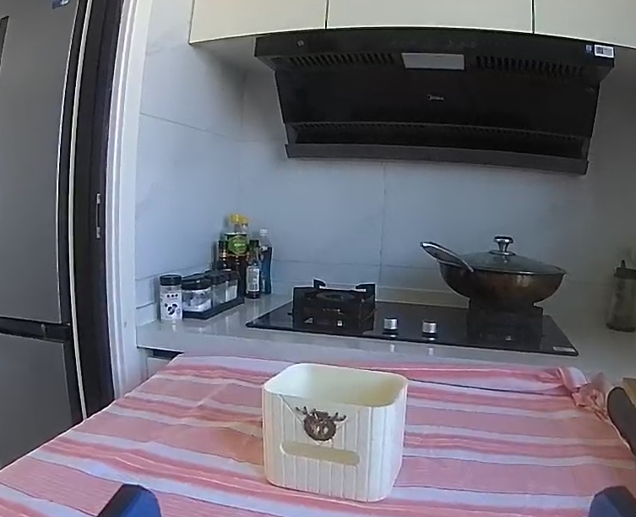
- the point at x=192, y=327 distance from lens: 1.180 m
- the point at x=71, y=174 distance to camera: 1.112 m
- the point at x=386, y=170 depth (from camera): 1.561 m
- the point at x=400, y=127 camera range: 1.413 m
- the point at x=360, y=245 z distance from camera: 1.600 m
